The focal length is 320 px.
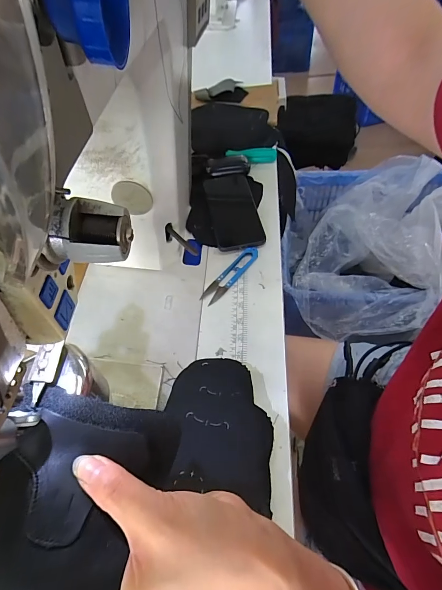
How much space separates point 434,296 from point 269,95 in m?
0.626

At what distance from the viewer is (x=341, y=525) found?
0.382m

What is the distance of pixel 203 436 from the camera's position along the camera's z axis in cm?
31.0

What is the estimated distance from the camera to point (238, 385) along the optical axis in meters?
0.349

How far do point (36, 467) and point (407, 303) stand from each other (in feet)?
2.141

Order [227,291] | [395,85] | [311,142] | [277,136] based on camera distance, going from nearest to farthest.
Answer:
[395,85], [227,291], [277,136], [311,142]

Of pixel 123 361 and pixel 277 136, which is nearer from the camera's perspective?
pixel 123 361

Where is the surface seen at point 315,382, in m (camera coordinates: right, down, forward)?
(0.161, 0.150, 0.540)

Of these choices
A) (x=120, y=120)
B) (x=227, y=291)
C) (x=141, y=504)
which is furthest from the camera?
(x=227, y=291)

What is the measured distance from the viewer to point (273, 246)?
0.502 meters

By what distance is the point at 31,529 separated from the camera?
0.165 meters

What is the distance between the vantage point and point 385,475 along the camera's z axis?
345 millimetres

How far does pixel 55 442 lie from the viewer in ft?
0.619

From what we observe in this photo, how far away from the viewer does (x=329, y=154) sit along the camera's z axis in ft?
4.303

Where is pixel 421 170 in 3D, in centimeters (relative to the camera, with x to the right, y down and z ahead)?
(43.1, -26.9, 69.5)

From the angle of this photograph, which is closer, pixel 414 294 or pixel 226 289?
pixel 226 289

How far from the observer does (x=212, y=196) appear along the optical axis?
0.574m

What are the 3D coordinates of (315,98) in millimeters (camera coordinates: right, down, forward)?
(430, -900, 1472)

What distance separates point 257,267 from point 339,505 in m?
0.333

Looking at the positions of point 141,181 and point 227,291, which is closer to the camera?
point 141,181

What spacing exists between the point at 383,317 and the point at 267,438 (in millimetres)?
414

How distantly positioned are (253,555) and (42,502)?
12.0 cm

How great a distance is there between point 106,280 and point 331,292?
41.6 cm
